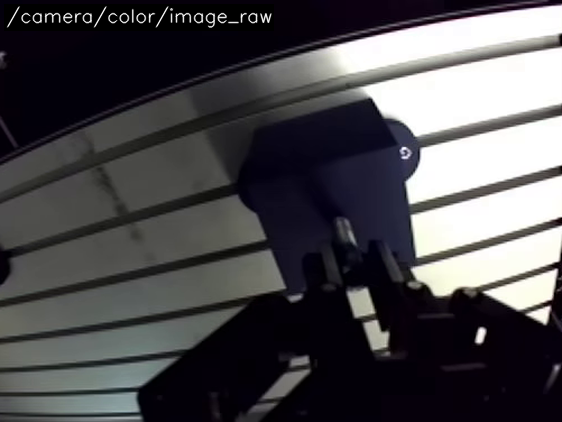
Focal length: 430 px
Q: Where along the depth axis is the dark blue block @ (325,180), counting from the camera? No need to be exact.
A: 8 inches
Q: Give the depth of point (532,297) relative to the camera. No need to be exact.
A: 14 inches
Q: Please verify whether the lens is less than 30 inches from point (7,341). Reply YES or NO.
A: YES
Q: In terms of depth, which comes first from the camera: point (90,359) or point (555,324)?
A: point (90,359)
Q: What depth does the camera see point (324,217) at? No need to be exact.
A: 8 inches
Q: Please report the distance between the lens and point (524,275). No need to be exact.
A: 13 inches
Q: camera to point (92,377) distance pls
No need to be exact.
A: 16 inches
